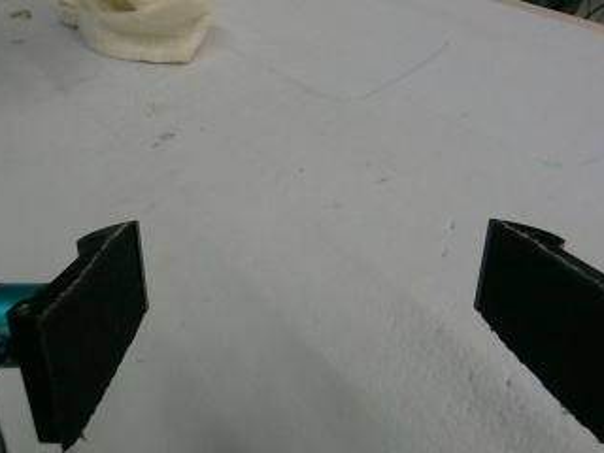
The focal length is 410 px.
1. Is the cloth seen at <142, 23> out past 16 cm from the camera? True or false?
True
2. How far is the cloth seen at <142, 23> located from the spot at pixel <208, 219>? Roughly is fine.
Roughly 18 cm
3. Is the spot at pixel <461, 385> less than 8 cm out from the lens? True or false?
False
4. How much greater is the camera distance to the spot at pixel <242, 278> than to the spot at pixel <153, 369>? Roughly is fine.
Roughly 3 cm
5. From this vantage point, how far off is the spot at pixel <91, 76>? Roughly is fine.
Roughly 27 cm
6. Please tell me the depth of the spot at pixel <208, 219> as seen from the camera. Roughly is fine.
Roughly 19 cm
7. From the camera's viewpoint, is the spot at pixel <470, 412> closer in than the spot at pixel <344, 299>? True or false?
True
